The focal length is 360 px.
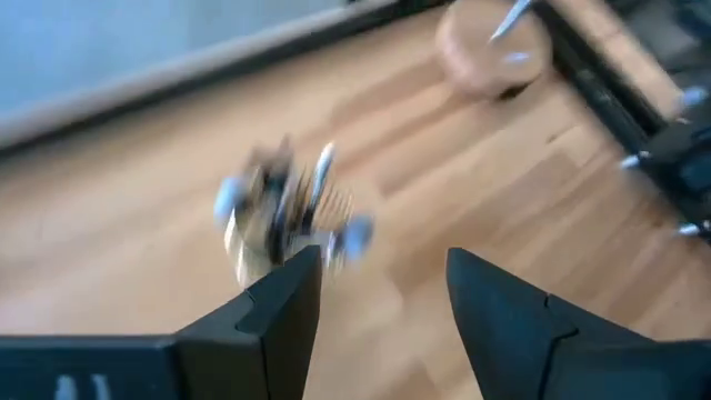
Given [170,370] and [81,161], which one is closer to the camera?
[170,370]

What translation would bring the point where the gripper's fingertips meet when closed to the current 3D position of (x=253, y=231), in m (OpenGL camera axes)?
(-0.074, 0.002, -0.110)

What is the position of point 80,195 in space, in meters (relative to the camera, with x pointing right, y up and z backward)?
(-0.230, 0.007, -0.295)

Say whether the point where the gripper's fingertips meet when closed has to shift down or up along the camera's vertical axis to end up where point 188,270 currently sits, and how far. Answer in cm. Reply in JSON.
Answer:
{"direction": "down", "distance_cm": 3.6}

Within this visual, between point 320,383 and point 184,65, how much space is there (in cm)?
31.5

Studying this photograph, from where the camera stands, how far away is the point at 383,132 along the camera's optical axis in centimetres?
38.8

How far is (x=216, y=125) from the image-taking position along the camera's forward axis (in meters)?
0.34

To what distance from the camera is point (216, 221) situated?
31.3 cm

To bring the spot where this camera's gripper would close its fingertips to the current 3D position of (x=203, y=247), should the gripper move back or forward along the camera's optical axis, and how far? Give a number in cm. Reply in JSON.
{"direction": "forward", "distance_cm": 19.4}

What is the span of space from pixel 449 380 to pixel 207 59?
14.81 inches

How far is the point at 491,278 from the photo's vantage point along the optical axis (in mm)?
84

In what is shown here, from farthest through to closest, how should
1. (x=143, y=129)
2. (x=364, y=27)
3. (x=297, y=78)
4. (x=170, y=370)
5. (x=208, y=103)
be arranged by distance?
(x=364, y=27)
(x=297, y=78)
(x=208, y=103)
(x=143, y=129)
(x=170, y=370)

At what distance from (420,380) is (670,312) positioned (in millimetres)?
307

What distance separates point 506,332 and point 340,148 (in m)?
0.31

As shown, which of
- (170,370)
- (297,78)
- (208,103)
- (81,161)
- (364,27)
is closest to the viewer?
(170,370)

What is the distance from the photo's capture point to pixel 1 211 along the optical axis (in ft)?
0.91

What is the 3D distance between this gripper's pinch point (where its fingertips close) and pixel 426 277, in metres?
0.24

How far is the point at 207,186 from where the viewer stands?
322 millimetres

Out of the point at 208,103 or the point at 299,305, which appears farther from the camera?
the point at 208,103

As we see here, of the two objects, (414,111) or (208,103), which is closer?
(208,103)

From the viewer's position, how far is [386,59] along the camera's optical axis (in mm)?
424

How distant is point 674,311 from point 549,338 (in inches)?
18.70

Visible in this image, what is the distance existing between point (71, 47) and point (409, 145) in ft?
1.11

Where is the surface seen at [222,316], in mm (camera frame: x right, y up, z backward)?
(-24, -20, -63)

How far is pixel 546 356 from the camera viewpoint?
0.201 feet

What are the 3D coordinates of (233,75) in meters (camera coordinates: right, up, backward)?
(-0.125, 0.130, -0.361)

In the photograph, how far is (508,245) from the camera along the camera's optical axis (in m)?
0.38
